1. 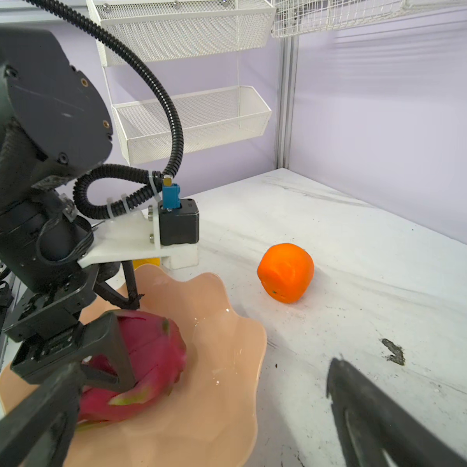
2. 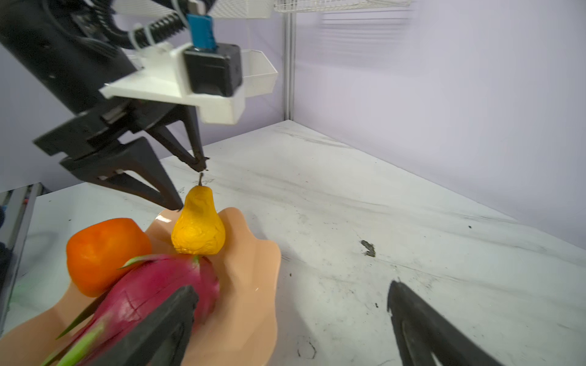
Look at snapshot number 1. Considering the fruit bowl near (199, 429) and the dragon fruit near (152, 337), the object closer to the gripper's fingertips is the dragon fruit.
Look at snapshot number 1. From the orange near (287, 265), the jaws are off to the left as seen in the photo.
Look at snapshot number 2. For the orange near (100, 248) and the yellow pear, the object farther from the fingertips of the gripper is the orange.
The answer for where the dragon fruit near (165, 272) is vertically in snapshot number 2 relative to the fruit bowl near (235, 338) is up.
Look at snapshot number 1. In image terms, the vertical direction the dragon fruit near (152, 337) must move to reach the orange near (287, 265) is up.
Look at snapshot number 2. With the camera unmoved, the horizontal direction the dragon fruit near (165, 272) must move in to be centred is right.
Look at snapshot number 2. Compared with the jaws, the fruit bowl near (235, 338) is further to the left in the image.
